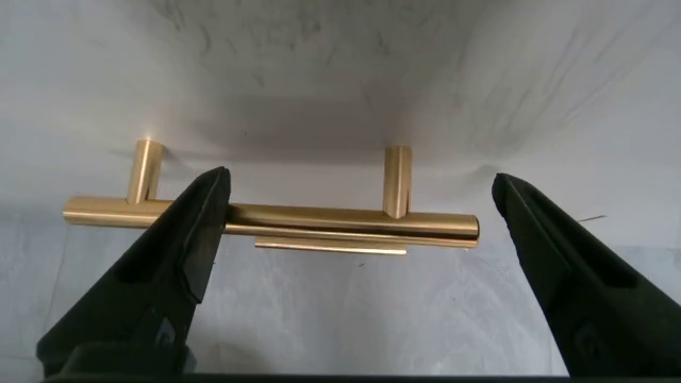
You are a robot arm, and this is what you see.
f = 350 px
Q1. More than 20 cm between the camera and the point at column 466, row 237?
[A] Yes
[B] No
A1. [B]

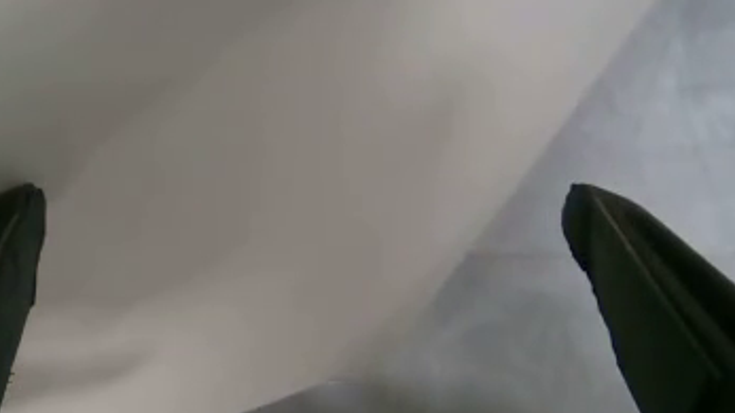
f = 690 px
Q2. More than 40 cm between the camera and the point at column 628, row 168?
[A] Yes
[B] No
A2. [A]

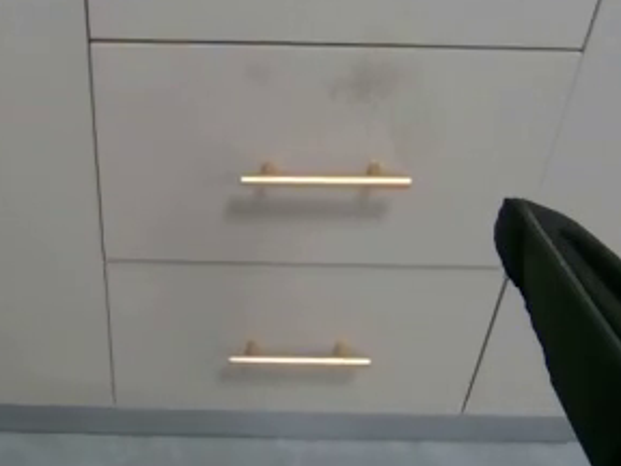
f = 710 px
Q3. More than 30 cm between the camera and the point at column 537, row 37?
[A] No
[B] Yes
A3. [B]

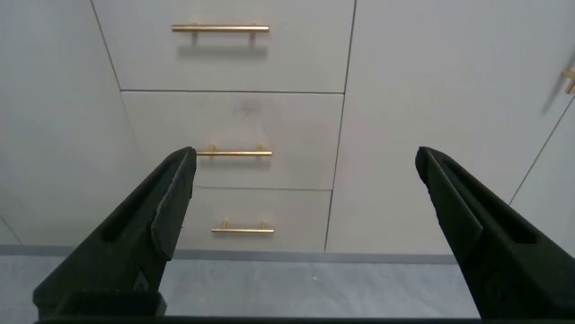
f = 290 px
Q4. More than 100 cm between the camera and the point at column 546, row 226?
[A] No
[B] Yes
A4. [A]

